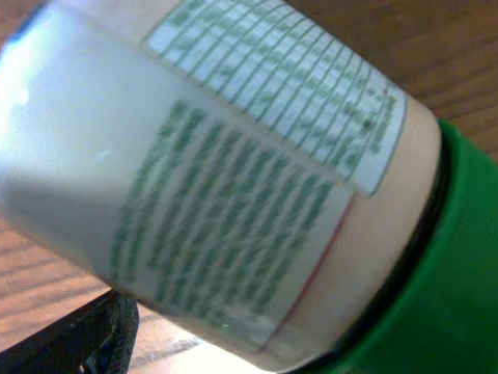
### If the green ribbed lid at x=451, y=328 is to end up where the bottle at x=210, y=156 is now, must it go right or left in the camera view?
left

### In standard image coordinates, where y grows downward, which of the bottle at x=210, y=156 or the green ribbed lid at x=451, y=328 has the smaller y value?
the bottle

### In a left-right flipped copy of this picture, which side would the green ribbed lid at x=451, y=328 be on relative to the bottle at x=210, y=156, right or left?
left

### Would a line sliding down from the top of the photo reach the bottle at x=210, y=156 before the green ribbed lid at x=451, y=328?
yes

